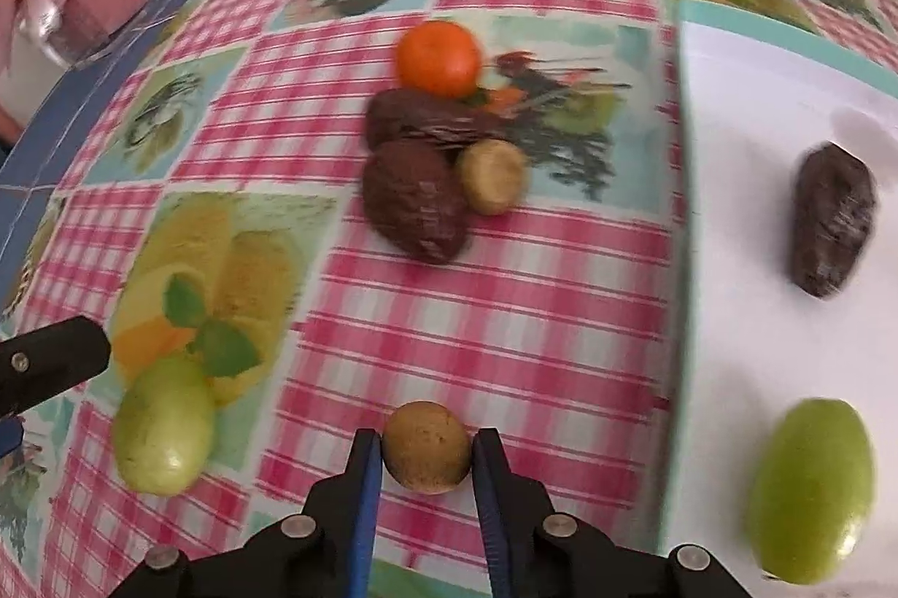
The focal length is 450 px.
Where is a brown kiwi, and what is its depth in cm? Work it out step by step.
Location: (425, 447)
Edge pixels: (426, 401), (426, 494)
Size in the image = 494 − 401 = 93 px
Real size ≈ 2.6 cm
Depth = focal length × real size / size in the image = 450 × 2.6 / 93 = 12.6 cm
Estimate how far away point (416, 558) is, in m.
0.13
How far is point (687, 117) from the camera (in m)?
0.12
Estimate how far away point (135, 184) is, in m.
0.23
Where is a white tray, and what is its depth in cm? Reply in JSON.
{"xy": [751, 68], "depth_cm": 14.2}
